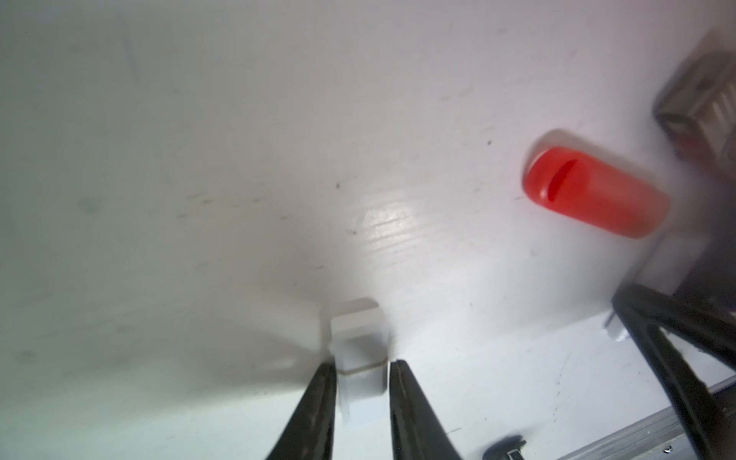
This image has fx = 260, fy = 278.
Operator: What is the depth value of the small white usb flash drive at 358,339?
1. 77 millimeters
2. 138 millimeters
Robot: 1.
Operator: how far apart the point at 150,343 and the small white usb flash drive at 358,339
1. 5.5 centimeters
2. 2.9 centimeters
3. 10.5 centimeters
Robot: 1.
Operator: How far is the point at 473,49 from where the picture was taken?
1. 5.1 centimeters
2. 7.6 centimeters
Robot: 1.
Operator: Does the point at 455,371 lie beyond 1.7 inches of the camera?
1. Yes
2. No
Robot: 1.
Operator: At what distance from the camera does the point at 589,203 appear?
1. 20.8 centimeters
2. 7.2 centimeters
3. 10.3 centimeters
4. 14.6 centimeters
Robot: 2.
